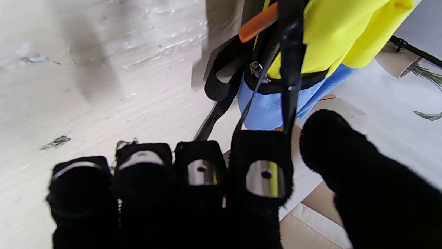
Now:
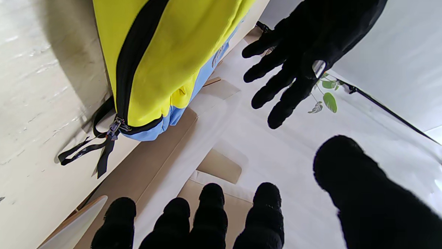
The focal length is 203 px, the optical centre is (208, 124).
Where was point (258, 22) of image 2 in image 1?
[393, 37]
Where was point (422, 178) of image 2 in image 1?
out of view
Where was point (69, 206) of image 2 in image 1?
hidden
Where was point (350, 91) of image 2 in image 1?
out of view
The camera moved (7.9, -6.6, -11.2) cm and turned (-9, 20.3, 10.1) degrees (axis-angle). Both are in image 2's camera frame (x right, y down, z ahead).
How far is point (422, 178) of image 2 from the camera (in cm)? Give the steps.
Match in image 1: out of view, so can't triangulate
Depth ≈ 82.0 cm
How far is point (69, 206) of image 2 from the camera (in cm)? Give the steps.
Match in image 1: hidden, so can't triangulate
Depth ≈ 38.3 cm
